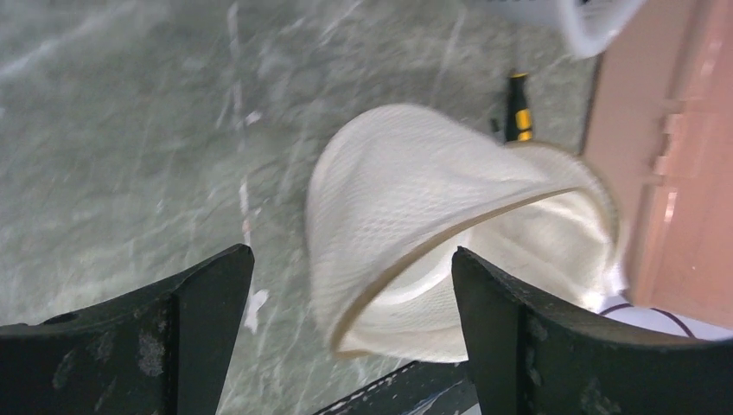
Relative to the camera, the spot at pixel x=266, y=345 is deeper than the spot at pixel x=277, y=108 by 4.2 centimeters.
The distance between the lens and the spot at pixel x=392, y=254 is 16.5 centimeters.
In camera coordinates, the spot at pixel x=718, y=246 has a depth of 40.2 centimeters.
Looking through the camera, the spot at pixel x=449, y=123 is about 25.9 centimeters away.
